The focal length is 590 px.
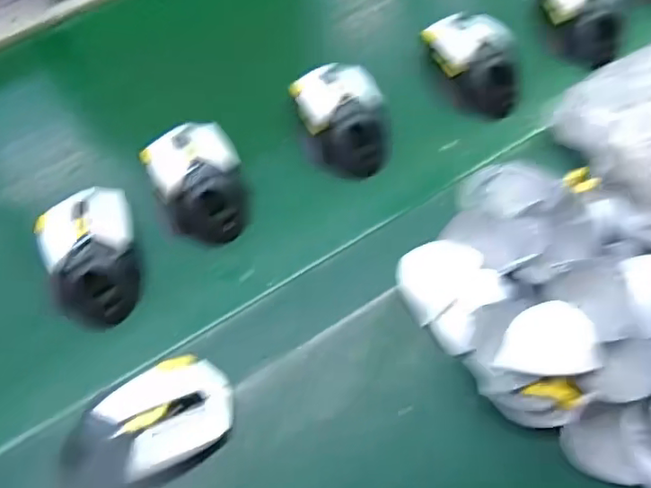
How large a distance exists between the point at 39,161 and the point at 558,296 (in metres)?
0.616

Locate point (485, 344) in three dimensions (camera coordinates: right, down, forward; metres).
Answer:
(0.111, 0.070, 0.413)

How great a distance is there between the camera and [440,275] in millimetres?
444

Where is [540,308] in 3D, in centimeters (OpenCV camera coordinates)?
(15.0, 4.5, 41.5)

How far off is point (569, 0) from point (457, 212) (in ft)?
0.849

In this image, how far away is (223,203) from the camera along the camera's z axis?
19.61 inches

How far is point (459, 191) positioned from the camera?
501 mm

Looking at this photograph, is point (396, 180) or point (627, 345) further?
point (396, 180)

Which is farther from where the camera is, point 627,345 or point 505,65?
point 505,65

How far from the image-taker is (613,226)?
439 millimetres

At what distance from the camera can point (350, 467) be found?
40.6cm

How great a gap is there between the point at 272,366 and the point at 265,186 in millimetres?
160

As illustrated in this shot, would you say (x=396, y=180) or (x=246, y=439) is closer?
(x=246, y=439)

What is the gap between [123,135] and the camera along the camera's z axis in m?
0.809

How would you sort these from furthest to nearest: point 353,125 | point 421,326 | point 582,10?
point 582,10
point 353,125
point 421,326

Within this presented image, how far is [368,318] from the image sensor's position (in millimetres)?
455

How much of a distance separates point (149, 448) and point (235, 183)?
22.1cm

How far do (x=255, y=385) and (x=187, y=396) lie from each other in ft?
0.164

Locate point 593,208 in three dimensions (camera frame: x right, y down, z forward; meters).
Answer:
(0.201, -0.027, 0.447)

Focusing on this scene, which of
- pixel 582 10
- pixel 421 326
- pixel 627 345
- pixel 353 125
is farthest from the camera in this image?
pixel 582 10

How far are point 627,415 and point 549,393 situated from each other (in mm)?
48

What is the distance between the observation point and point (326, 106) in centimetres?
52.4

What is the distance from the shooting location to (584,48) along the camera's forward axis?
567 mm
